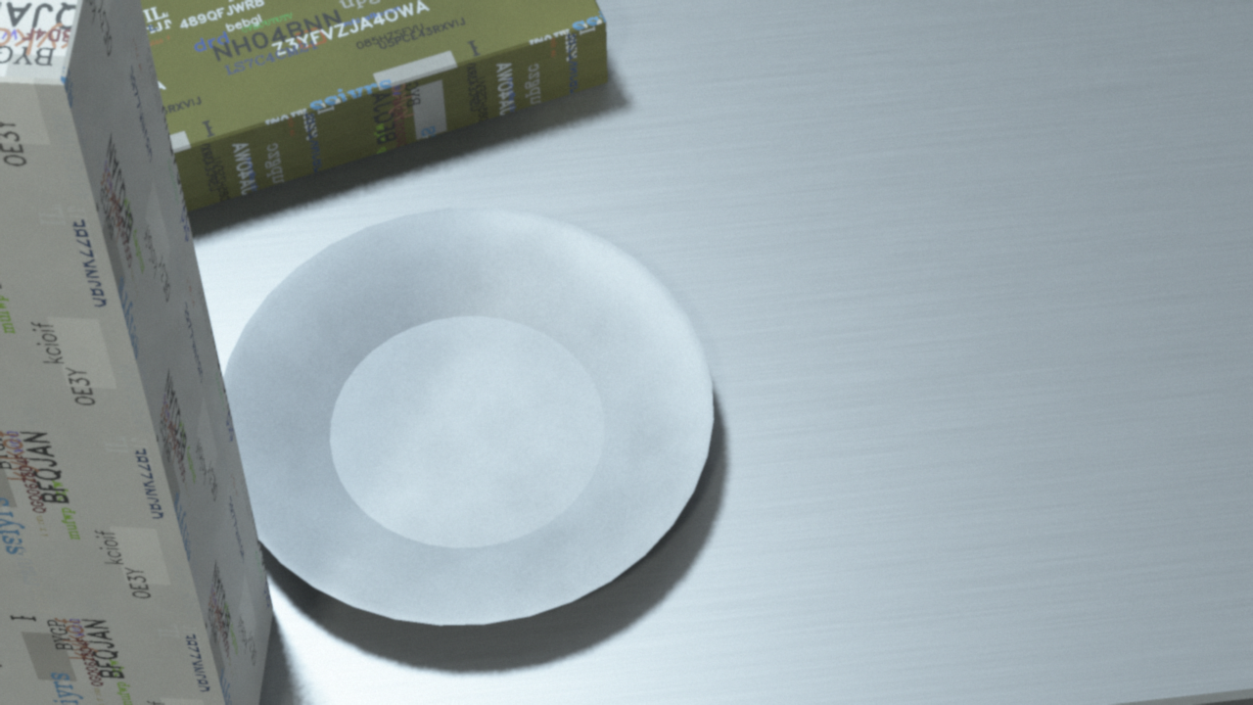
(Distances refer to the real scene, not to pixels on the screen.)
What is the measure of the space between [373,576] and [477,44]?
0.183m

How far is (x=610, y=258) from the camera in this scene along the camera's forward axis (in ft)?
3.048

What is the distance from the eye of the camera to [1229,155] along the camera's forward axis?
968 mm

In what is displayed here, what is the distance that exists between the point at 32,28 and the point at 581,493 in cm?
33.2

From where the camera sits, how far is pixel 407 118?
0.963m

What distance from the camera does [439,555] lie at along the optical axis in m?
0.882

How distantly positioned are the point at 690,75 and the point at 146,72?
0.346 meters

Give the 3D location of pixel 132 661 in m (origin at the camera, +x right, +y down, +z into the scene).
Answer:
(-0.128, 0.080, 0.791)

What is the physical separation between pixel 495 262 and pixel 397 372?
0.152ft

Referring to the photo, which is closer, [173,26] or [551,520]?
[551,520]

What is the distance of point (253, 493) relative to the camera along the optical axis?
2.901 feet

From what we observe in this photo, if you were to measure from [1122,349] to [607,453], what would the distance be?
0.162 m

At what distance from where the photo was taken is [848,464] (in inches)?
35.65

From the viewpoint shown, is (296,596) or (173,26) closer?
(296,596)

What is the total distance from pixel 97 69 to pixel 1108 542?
383mm

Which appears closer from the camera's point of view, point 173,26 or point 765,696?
point 765,696

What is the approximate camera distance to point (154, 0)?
967 millimetres

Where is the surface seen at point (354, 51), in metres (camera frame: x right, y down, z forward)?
(-0.085, -0.094, 0.955)

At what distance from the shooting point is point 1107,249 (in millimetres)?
948

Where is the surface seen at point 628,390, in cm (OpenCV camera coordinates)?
(0.1, 1.1, 91.1)

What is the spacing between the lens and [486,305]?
36.70 inches
